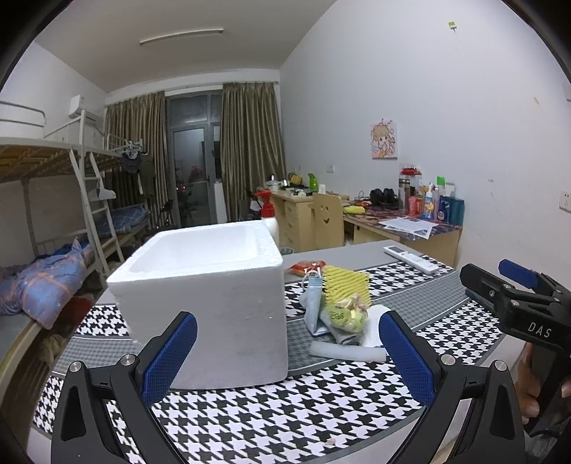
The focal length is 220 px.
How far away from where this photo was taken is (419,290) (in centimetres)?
41.2

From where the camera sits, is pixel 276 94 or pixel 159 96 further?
pixel 276 94

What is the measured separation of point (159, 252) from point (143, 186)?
343.9cm

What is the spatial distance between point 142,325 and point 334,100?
2486 mm

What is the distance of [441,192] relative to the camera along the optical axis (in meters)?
1.03

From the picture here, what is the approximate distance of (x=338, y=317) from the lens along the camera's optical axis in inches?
10.45

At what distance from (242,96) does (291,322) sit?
4101 millimetres

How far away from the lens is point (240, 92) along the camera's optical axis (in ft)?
10.35

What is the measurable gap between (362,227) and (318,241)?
1.614ft

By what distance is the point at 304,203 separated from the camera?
193.8cm

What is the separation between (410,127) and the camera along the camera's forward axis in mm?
1155

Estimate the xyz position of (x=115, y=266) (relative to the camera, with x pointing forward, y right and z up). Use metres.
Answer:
(1.775, -1.803, -0.183)

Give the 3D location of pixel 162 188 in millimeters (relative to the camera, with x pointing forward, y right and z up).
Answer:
(3257, -2163, 1028)

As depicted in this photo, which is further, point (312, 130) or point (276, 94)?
point (276, 94)

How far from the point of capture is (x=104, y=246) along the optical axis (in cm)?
141.1

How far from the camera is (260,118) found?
3.43 metres

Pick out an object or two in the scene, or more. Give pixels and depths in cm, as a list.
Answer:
- houndstooth table [278,418]: 18.6 cm
- open white foam box [211,296]: 17.7 cm

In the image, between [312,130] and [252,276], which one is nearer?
[252,276]
